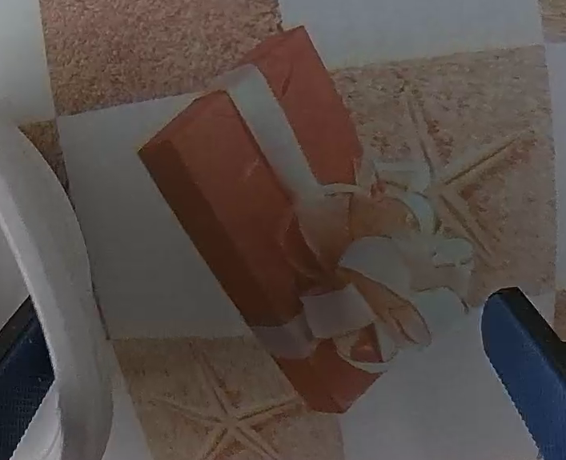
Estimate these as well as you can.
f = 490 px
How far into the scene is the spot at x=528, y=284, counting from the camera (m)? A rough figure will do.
About 0.15 m from the camera.
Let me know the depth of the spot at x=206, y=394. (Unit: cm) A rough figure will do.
Roughly 18 cm from the viewpoint.
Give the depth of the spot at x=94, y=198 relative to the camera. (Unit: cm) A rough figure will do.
Around 16 cm.
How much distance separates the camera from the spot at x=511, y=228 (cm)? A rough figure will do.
About 15 cm from the camera.
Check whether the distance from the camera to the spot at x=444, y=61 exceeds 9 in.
no
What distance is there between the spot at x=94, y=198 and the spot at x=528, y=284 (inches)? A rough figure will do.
It's about 6 in.
